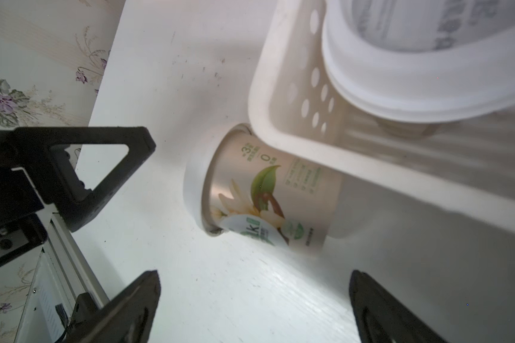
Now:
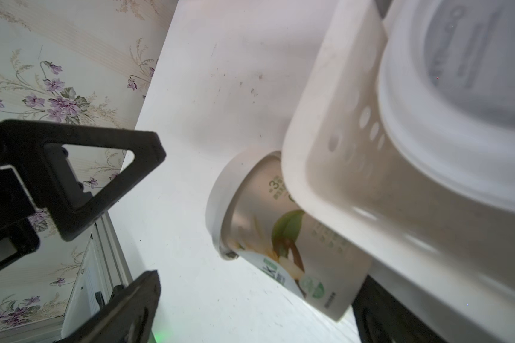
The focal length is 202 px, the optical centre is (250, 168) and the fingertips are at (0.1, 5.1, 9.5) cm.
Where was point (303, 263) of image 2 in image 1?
[282, 210]
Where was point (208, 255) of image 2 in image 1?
[183, 239]
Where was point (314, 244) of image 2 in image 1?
[289, 191]
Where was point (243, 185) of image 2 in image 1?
[217, 156]
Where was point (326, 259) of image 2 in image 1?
[301, 201]
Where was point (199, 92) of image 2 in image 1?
[161, 80]
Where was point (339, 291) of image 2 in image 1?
[316, 226]
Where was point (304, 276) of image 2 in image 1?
[285, 222]
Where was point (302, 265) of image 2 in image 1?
[281, 212]
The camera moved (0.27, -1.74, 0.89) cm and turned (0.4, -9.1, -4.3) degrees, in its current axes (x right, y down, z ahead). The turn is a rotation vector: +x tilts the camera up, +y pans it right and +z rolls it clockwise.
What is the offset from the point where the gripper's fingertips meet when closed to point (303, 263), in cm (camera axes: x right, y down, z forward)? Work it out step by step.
Same point in image 1: (282, 210)
Lens distortion: small
With the camera's turn undone = (282, 210) rotated by (-0.4, 9.1, 4.3) degrees = (313, 217)
Parallax in y = 217 − 263 = -46 px
Pixels from centre = 217 − 168 = 49 px
Depth = (focal length × move down − pixels from centre × move ahead) / parallax = (202 × (-1.74) − 49 × 0.89) / (-46) = (-351.48 − 43.61) / (-46) = -395.09 / (-46) = 8.6 cm
Right of the camera ≈ 2.2 cm
Down from the camera ≈ 3.8 cm
Offset = (right, down, depth) − fingertips = (2.2, 3.8, 8.6) − (0.1, 5.1, 9.5) = (2.1, -1.3, -0.9) cm
Between the fingers? maybe
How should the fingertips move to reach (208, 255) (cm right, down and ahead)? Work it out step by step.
Same point in image 1: (183, 239)
Lens distortion: small
With the camera's turn undone = (183, 239) rotated by (-0.4, 9.1, 4.3) degrees = (212, 234)
Parallax in y = 234 − 255 = -21 px
Pixels from centre = 234 − 168 = 66 px
Depth = (focal length × move down − pixels from centre × move ahead) / parallax = (202 × (-1.74) − 66 × 0.89) / (-21) = (-351.48 − 58.74) / (-21) = -410.22 / (-21) = 19.5 cm
Right of the camera ≈ -4.1 cm
Down from the camera ≈ 7.9 cm
Offset = (right, down, depth) − fingertips = (-4.1, 7.9, 19.5) − (0.1, 5.1, 9.5) = (-4.2, 2.8, 10.0) cm
Between the fingers? no
